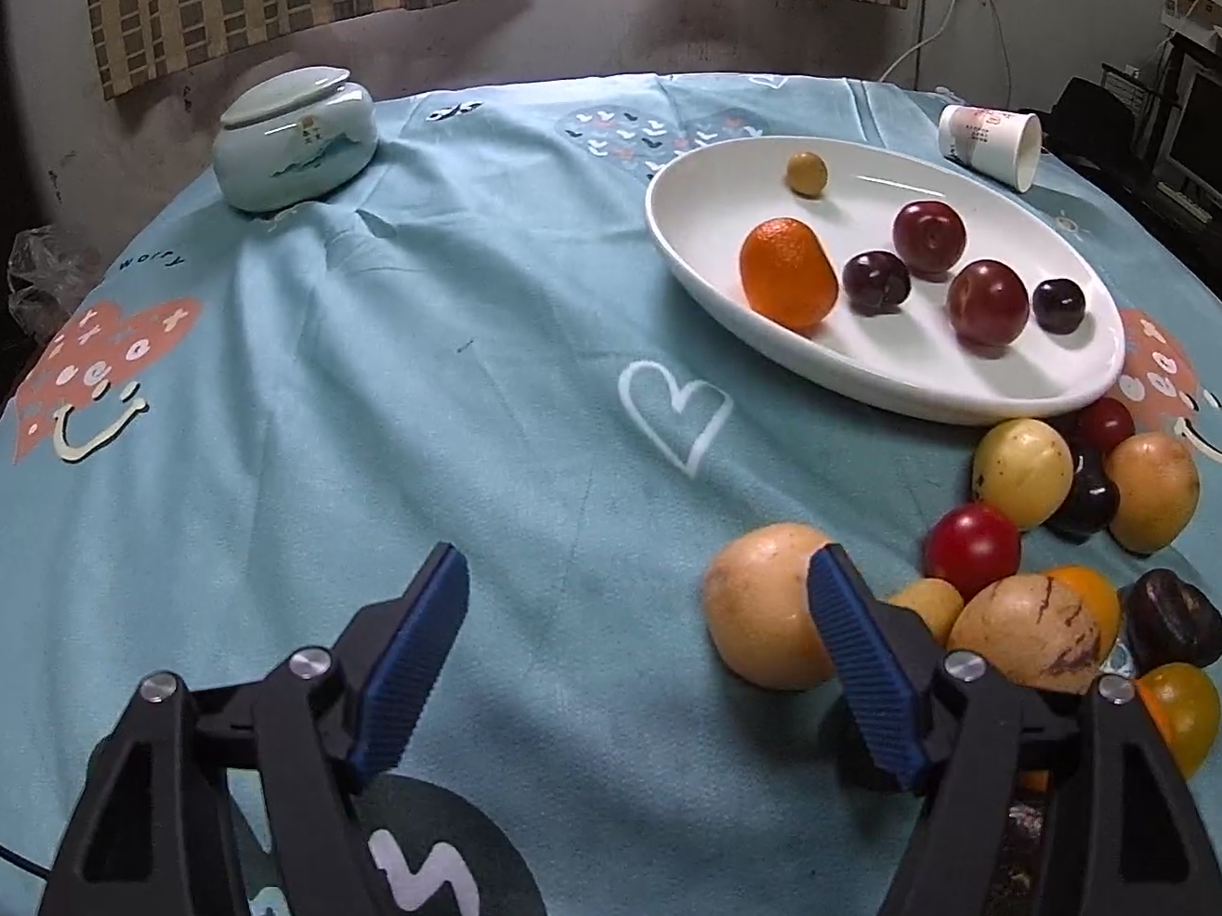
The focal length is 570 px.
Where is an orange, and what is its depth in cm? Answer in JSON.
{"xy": [787, 278], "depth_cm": 20.9}
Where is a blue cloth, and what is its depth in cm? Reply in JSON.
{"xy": [462, 349], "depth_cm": 23.1}
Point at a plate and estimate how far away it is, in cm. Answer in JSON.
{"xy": [1051, 378], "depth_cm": 21.2}
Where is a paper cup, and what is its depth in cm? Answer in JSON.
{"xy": [999, 143], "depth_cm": 36.5}
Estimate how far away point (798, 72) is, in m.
0.96
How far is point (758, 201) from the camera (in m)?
0.32
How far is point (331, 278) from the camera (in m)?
0.27
